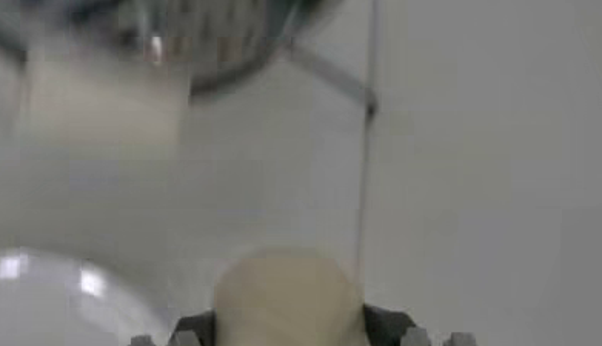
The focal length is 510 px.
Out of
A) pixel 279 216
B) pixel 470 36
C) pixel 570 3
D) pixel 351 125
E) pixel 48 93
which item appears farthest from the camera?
pixel 570 3

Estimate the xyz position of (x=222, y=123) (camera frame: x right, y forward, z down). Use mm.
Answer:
(-80, 519, -49)

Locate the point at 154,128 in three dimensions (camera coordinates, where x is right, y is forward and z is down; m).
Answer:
(-0.083, 0.287, -0.025)

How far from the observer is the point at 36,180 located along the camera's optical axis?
0.425 meters

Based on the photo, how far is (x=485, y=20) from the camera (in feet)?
2.236

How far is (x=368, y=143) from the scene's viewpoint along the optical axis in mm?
599

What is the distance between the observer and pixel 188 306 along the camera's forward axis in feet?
1.564

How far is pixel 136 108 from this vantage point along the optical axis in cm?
28.0

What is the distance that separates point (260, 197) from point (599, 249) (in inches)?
21.12

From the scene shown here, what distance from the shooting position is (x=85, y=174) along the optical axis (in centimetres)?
44.6

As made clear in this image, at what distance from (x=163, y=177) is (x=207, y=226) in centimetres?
6.4

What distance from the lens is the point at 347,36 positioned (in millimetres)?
612

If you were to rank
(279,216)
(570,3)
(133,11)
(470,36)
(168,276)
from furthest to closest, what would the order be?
(570,3) → (470,36) → (279,216) → (168,276) → (133,11)

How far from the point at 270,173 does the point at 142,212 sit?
0.461 feet

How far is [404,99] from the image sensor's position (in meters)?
0.603

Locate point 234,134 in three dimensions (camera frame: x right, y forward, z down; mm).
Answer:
(-69, 525, -39)

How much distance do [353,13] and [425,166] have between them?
0.201 metres

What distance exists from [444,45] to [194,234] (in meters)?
0.385

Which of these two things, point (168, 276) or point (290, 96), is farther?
point (290, 96)

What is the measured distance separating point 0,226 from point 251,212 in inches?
9.04

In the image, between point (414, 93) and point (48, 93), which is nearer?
point (48, 93)

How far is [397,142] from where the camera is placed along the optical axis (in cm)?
59.5

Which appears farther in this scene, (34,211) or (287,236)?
(287,236)
